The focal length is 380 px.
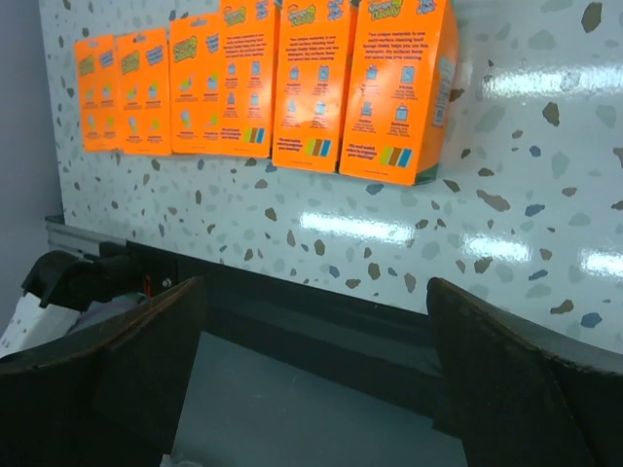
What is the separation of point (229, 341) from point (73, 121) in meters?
0.476

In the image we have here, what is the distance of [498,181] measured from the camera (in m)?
0.338

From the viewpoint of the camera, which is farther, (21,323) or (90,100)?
(90,100)

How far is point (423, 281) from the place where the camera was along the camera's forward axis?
391 mm

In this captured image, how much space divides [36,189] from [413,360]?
2.518 ft

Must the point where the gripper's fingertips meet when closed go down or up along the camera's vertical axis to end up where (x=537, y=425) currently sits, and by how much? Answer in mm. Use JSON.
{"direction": "down", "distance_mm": 19}

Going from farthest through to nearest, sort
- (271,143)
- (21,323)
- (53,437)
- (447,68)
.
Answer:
1. (21,323)
2. (271,143)
3. (447,68)
4. (53,437)

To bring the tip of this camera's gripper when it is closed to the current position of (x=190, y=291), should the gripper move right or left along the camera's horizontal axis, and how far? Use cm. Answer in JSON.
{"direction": "left", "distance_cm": 4.3}

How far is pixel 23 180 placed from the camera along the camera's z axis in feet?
2.363

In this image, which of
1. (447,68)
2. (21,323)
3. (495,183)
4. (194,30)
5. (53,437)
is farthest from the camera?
(21,323)

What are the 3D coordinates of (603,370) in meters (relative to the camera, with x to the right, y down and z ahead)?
(0.045, 0.021, 0.060)

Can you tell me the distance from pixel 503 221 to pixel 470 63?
0.142 meters

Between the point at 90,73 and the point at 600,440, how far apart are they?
66.7cm

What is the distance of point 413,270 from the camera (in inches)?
15.53

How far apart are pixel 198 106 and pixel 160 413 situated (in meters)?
0.408

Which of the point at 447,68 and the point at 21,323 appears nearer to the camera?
the point at 447,68

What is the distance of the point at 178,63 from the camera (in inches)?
17.72

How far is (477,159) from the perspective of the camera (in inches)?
13.53

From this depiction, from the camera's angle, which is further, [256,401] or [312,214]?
[256,401]

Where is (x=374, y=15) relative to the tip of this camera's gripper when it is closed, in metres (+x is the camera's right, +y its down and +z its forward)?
(0.045, -0.195, 0.151)

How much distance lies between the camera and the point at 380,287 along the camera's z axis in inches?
16.43

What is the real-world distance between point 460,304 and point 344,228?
0.314m

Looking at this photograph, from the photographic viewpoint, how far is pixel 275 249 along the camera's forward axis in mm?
482

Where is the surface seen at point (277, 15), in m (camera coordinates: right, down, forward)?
(-0.038, -0.206, 0.349)

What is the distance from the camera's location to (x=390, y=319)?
16.35 inches

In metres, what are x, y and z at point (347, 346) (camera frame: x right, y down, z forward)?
(0.032, 0.126, 0.448)

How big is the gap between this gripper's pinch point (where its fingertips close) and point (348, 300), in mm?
296
